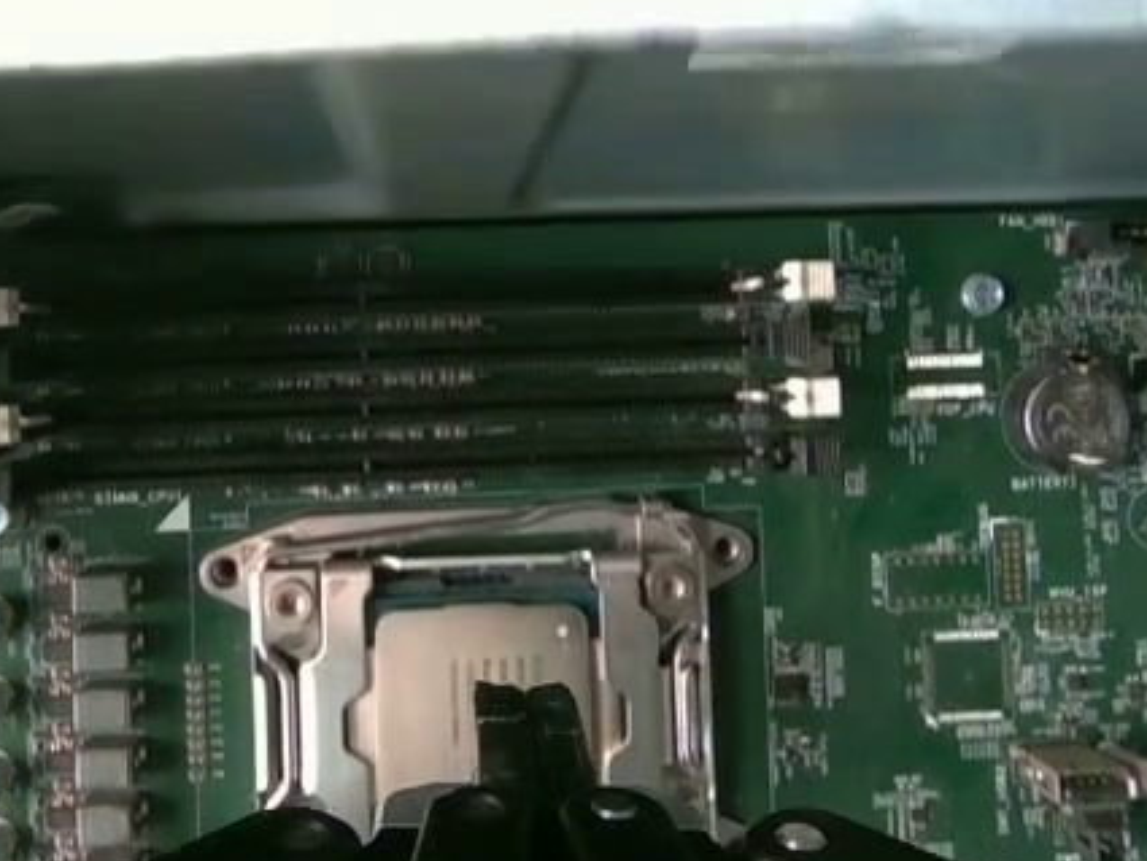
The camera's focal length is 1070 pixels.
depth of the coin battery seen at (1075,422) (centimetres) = 19.8
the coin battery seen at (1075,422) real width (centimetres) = 2.3
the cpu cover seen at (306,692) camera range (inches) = 7.6
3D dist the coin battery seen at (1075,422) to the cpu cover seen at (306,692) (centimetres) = 15.1
